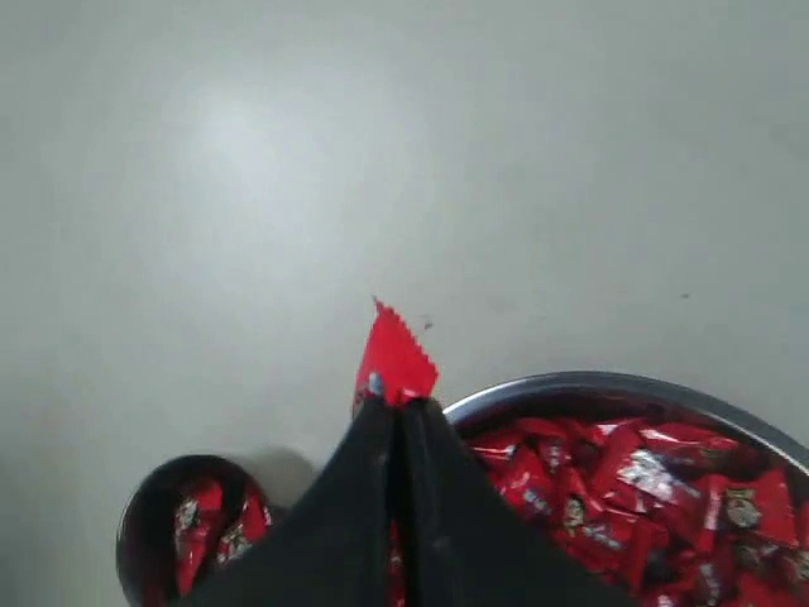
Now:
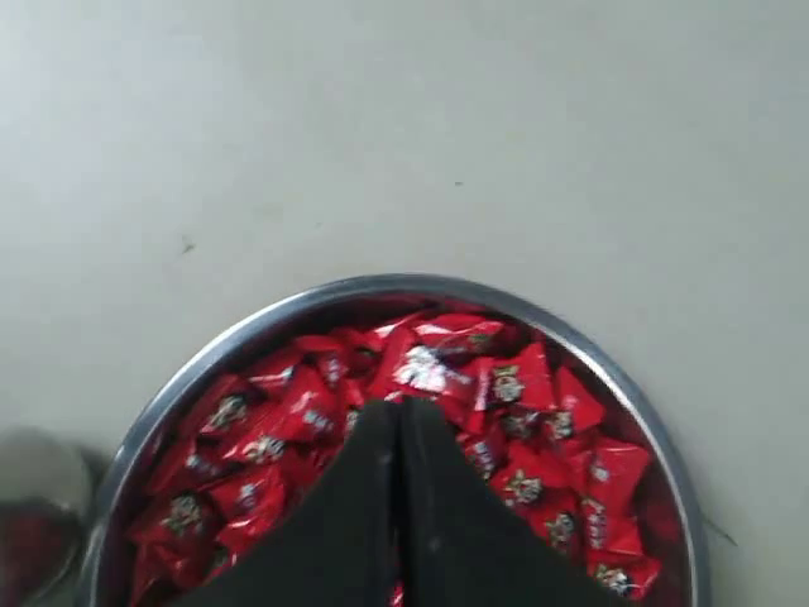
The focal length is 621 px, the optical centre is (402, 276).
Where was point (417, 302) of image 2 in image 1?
[642, 406]
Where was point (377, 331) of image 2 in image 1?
[600, 427]
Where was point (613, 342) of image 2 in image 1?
out of view
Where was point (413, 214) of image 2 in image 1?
[646, 317]
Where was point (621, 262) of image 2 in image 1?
out of view
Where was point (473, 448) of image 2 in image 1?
[699, 568]
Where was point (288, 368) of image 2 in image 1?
[511, 446]
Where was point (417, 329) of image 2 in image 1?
[642, 432]
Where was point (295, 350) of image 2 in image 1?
[518, 430]
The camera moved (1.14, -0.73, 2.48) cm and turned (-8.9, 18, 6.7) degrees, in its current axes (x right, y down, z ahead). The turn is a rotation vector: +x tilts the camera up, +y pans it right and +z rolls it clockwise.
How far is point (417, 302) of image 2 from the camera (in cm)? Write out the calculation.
Same point in image 1: (642, 406)
Lens distortion: small
Corrected for the turn = (642, 406) rotated by (8.9, -18, -6.7) degrees = (441, 286)
Shift in x = 441 − 417 = 24 px
Pixels from centre = 441 − 402 = 39 px
Depth = (focal length × move right − pixels from centre × move ahead) ÷ shift = (621 × 1.14 − 39 × 2.48) ÷ 24 = (707.94 − 96.72) ÷ 24 = 611.22 ÷ 24 = 25.5 cm
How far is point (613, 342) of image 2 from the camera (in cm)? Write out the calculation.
Same point in image 1: out of view, so can't triangulate
Depth ≈ 28.3 cm
